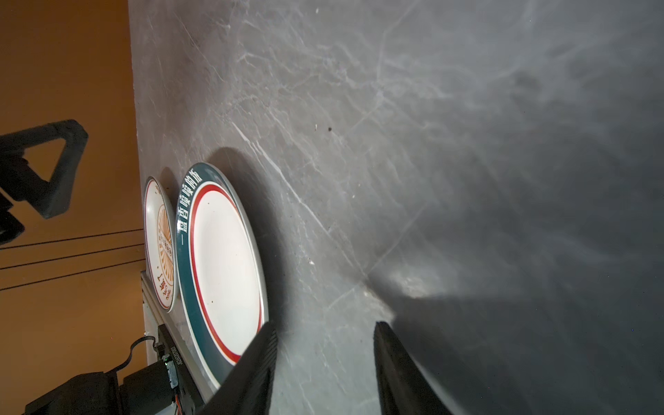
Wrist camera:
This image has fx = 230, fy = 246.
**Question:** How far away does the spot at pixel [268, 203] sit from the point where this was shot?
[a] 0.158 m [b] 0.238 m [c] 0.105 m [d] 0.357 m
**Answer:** a

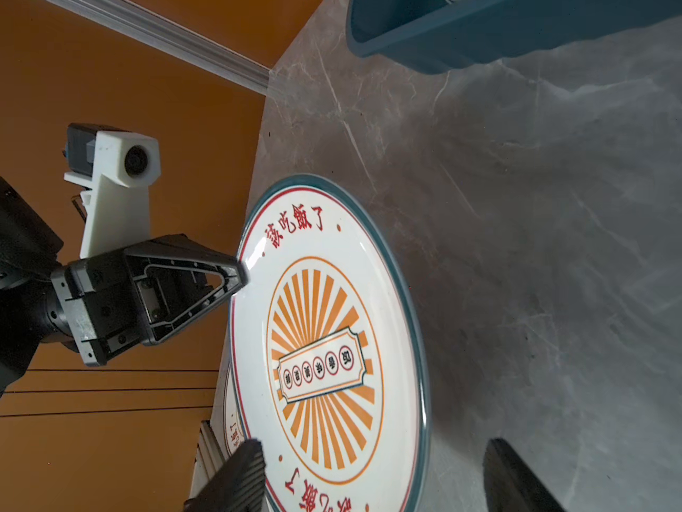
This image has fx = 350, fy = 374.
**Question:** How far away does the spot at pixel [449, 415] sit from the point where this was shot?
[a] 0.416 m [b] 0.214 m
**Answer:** b

